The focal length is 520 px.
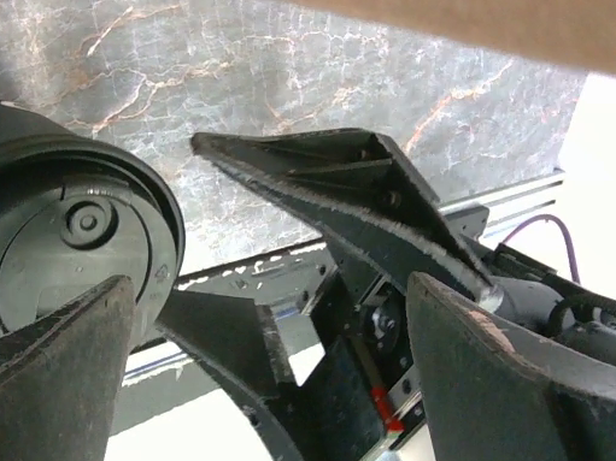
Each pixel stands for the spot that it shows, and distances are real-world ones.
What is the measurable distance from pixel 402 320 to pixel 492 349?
0.439ft

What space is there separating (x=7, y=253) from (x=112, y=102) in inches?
5.85

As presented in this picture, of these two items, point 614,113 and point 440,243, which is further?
point 614,113

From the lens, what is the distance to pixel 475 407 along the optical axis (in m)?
0.10

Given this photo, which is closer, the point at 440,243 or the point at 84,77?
the point at 440,243

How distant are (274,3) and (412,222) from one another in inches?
7.26

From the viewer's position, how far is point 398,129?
0.45m

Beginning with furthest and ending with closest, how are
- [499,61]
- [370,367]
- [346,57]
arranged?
[499,61]
[346,57]
[370,367]

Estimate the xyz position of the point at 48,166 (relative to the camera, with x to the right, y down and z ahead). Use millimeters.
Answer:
(-76, -19, 148)

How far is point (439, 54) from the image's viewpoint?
44.0cm

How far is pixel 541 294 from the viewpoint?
0.27m

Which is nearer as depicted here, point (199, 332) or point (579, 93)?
point (199, 332)

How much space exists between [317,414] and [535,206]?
587mm

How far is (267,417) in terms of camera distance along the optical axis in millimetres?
235

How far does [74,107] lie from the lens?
257 millimetres

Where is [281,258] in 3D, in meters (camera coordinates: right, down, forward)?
(-0.022, 0.022, 0.418)

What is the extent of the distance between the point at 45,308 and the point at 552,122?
638 mm

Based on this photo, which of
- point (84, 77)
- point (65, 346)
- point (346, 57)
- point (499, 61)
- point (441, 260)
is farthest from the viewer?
point (499, 61)

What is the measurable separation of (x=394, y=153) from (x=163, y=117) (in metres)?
0.14

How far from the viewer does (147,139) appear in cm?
29.3

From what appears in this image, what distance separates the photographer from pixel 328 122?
386 millimetres

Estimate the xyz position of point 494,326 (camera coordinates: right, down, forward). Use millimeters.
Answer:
(36, 19, 105)

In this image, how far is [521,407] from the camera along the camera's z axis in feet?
0.27
